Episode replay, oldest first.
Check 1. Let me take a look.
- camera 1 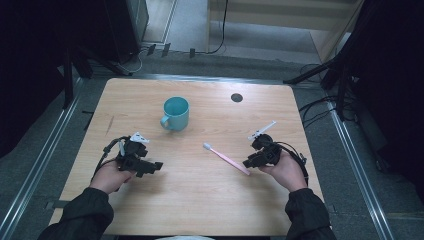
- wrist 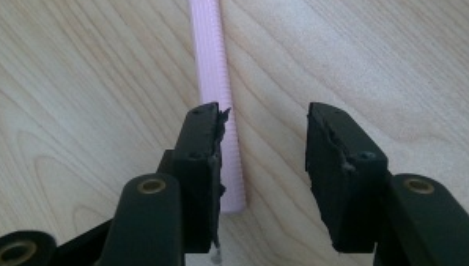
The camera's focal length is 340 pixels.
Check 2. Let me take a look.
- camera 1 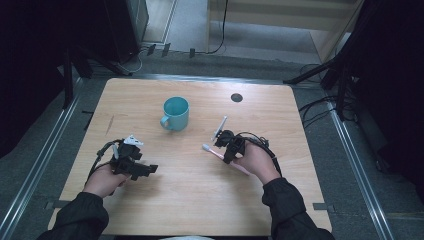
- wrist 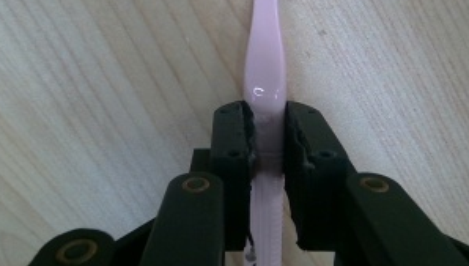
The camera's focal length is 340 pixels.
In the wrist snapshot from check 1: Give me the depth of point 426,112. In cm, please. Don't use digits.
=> twelve centimetres
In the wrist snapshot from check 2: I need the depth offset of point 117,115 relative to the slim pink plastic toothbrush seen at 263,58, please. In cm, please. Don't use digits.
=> two centimetres
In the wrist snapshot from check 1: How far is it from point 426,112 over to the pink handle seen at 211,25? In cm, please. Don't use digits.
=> nine centimetres
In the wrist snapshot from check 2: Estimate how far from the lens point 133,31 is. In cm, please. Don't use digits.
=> eleven centimetres
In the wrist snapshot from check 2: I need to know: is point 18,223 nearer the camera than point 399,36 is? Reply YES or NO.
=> NO
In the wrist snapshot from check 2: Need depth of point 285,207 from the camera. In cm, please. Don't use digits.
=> ten centimetres
